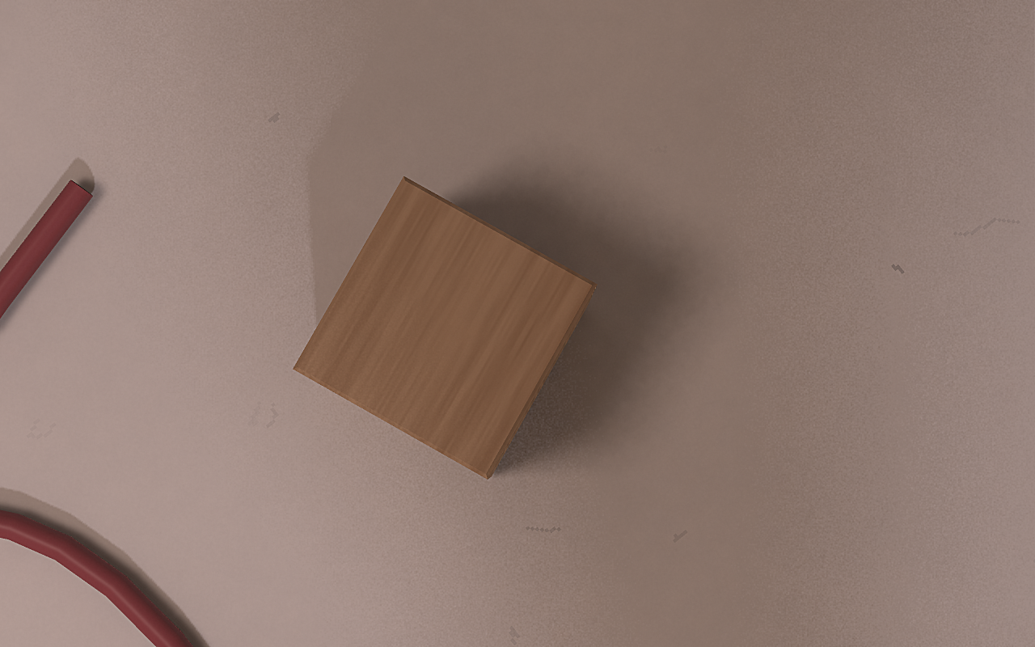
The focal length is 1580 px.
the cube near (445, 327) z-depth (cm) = 26.4
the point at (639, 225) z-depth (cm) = 30.4
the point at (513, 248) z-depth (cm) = 26.6
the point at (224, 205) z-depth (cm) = 30.4
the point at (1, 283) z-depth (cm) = 29.8
